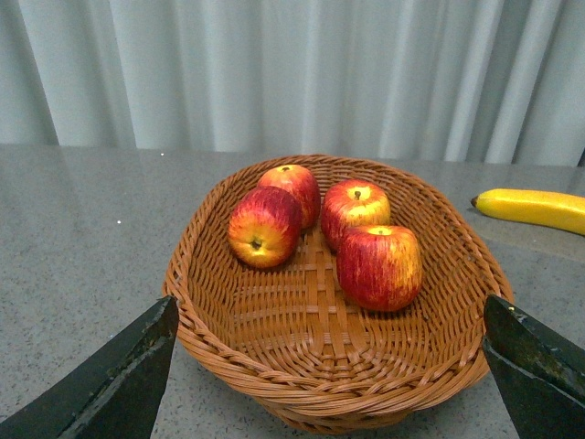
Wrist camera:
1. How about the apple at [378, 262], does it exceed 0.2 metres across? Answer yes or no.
no
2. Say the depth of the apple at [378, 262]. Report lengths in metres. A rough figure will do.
0.26 metres
